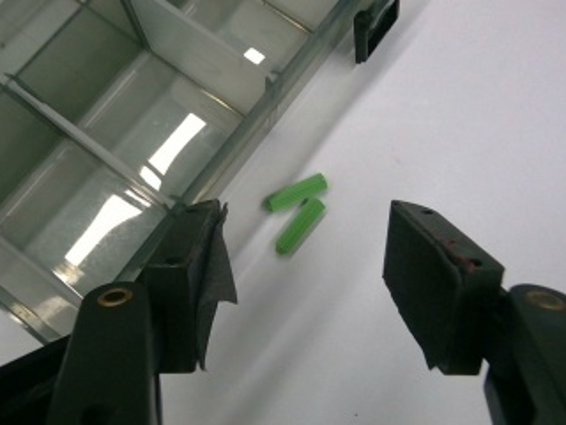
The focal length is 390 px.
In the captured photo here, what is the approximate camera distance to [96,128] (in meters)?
0.15

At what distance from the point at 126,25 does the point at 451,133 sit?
0.14 m

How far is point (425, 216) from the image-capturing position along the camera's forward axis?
8.9cm

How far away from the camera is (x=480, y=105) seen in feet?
0.55

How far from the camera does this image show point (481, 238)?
6.16 inches

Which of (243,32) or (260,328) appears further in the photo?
(243,32)

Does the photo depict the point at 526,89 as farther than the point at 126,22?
Yes

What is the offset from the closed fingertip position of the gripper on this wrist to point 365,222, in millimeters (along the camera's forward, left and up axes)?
(40, -28, 4)

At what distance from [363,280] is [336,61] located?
3.67 inches

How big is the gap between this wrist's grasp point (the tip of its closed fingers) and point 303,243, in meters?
0.04

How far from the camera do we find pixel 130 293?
6.6 cm

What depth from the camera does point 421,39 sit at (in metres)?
0.17

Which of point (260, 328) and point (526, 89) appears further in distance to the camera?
point (526, 89)

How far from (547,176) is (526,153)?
1.3 cm

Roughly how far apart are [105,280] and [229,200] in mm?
55

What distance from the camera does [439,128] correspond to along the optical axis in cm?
16.4

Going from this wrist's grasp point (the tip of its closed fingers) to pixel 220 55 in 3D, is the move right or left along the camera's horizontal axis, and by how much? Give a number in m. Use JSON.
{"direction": "left", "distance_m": 0.026}

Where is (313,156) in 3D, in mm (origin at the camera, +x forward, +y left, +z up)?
(157, -12, 23)

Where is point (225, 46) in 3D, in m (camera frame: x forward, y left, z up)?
(0.117, 0.018, 0.051)

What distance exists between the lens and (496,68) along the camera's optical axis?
0.17 meters

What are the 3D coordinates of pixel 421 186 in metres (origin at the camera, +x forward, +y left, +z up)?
(0.159, -0.056, 0.010)

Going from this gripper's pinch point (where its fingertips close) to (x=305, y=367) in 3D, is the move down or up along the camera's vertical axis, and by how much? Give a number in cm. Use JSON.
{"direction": "down", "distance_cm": 5.0}

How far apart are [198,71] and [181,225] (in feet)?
0.27

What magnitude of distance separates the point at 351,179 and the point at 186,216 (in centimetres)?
8.4

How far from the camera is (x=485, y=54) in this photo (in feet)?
0.56
